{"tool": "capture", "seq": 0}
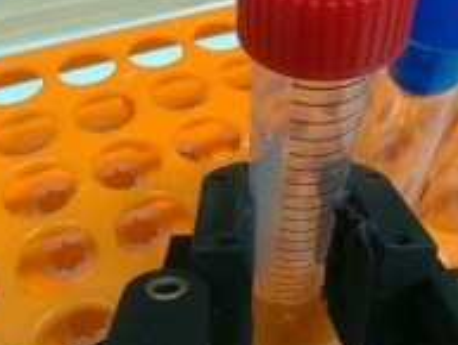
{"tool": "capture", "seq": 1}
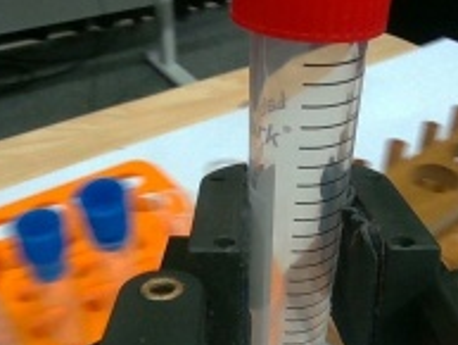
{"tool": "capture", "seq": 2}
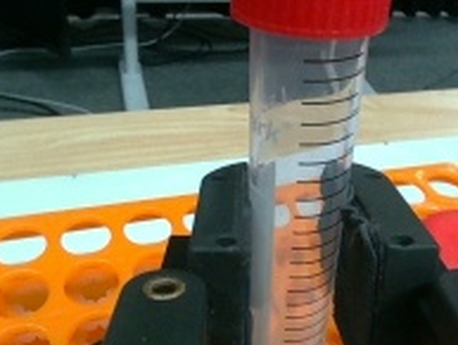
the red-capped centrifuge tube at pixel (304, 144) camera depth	3.0 inches.
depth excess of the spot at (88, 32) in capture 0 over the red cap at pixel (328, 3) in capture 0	9.9 inches.
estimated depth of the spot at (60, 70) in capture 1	76.5 inches.
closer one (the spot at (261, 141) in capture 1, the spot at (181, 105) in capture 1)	The spot at (261, 141) in capture 1.
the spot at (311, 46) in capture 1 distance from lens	2.7 inches.
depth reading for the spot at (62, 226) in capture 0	4.8 inches.
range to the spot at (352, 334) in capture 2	3.3 inches.
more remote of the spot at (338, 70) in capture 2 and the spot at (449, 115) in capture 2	The spot at (449, 115) in capture 2.
